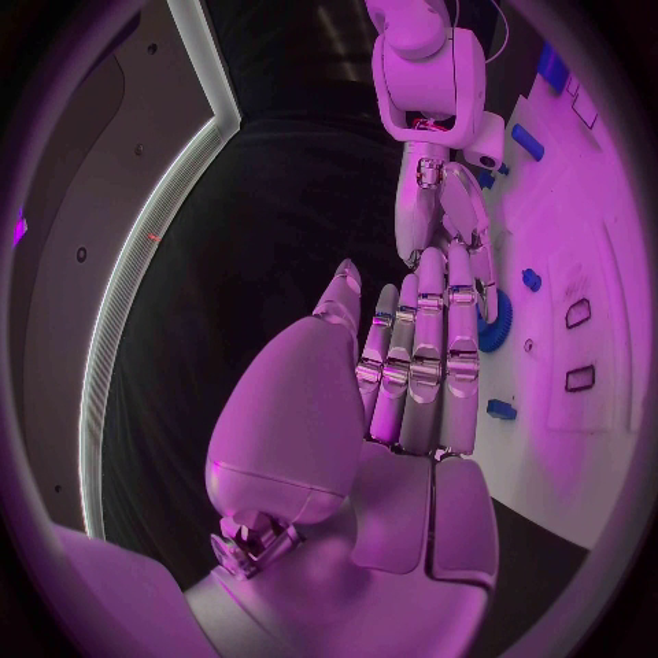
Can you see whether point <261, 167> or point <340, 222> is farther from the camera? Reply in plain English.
Between point <340, 222> and point <261, 167>, the one that lies farther from the camera is point <261, 167>.
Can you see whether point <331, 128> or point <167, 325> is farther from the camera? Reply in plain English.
Between point <167, 325> and point <331, 128>, the one that lies farther from the camera is point <331, 128>.
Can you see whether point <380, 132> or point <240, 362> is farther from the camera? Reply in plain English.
Between point <240, 362> and point <380, 132>, the one that lies farther from the camera is point <380, 132>.
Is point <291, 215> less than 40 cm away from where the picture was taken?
No
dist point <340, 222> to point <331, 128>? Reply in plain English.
From point <340, 222> to point <331, 128> it is 75.0 cm.
